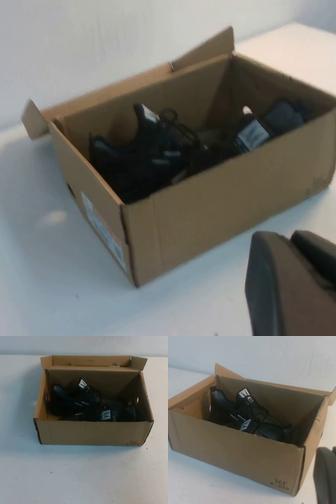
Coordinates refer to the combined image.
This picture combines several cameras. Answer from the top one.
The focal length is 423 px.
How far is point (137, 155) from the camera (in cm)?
56.4
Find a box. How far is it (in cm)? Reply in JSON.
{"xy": [235, 190], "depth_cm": 48.7}
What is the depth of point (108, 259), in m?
0.538
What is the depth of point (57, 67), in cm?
81.8
